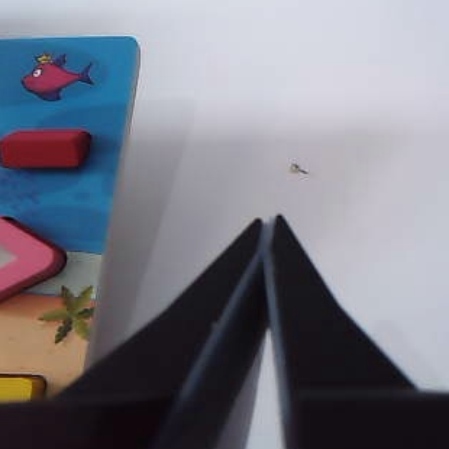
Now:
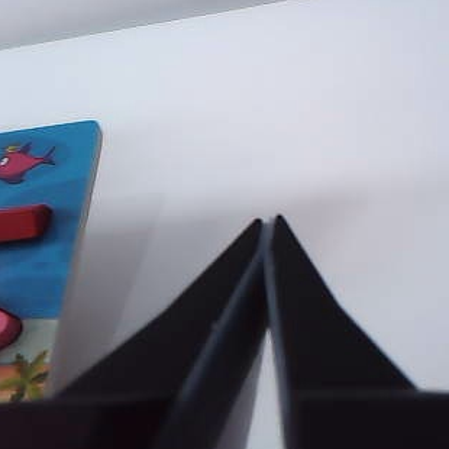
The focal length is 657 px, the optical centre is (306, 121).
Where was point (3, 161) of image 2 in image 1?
[37, 73]
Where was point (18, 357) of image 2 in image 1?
[63, 289]
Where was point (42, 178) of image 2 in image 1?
[79, 98]
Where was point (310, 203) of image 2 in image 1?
[345, 135]
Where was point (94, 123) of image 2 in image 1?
[133, 40]
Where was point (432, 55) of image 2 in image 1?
out of view
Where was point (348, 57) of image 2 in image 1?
out of view
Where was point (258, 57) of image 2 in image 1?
out of view
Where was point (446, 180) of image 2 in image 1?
out of view
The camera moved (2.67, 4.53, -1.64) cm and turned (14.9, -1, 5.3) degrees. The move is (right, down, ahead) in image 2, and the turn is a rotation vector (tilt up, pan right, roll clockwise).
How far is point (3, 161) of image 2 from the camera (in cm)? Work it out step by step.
Same point in image 1: (37, 73)
Lens distortion: small
With the camera's turn undone = (37, 73) rotated by (-14.9, 1, -5.3) degrees = (50, 270)
Shift in y = 270 - 161 = 109 px
Pixels from centre = 270 - 121 = 149 px
Depth = (focal length · move down - pixels from centre · move ahead) / shift = (657 · 4.53 - 149 · (-1.64)) / 109 = (2976.21 - (-244.36)) / 109 = 3220.57 / 109 = 29.5 cm
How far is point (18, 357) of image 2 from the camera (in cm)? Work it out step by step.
Same point in image 1: (63, 289)
Lens distortion: small
With the camera's turn undone = (63, 289) rotated by (-14.9, 1, -5.3) degrees = (76, 512)
Shift in y = 512 - 357 = 155 px
Pixels from centre = 512 - 121 = 391 px
Depth = (focal length · move down - pixels from centre · move ahead) / shift = (657 · 4.53 - 391 · (-1.64)) / 155 = (2976.21 - (-641.24)) / 155 = 3617.45 / 155 = 23.3 cm
